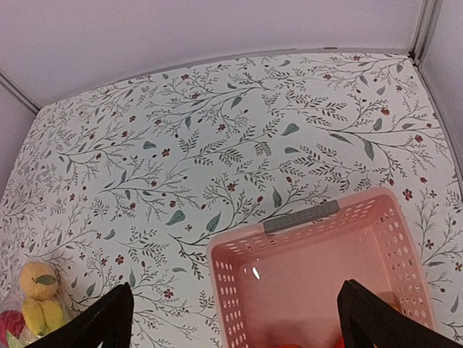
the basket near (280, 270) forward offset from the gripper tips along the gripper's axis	15.0 centimeters
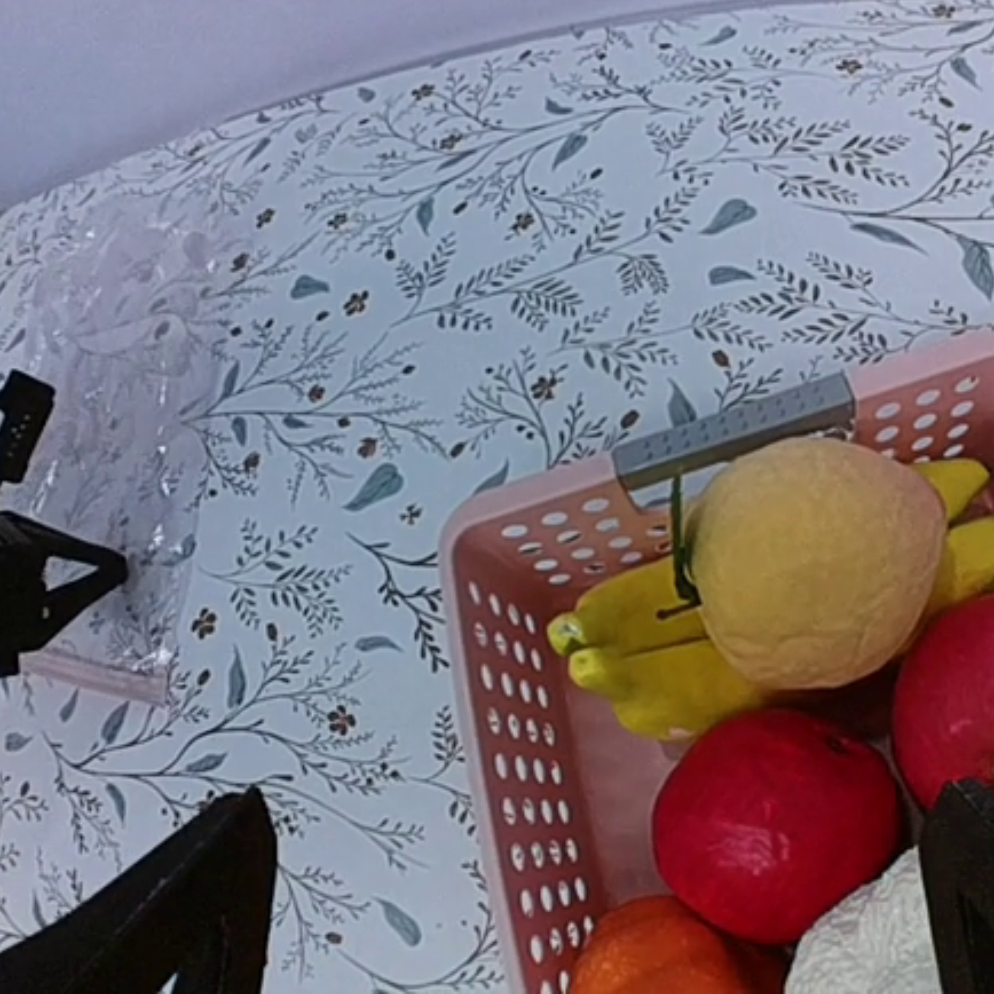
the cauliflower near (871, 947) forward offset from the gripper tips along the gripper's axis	2.4 centimeters
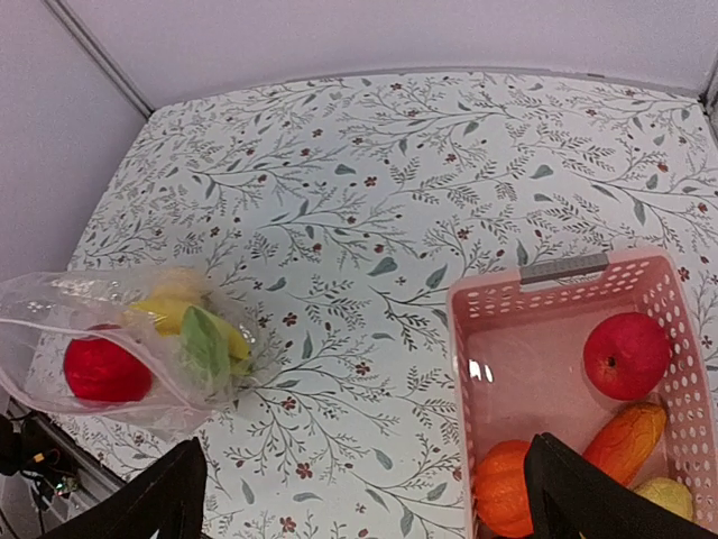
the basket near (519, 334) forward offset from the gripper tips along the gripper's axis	22.3 centimeters
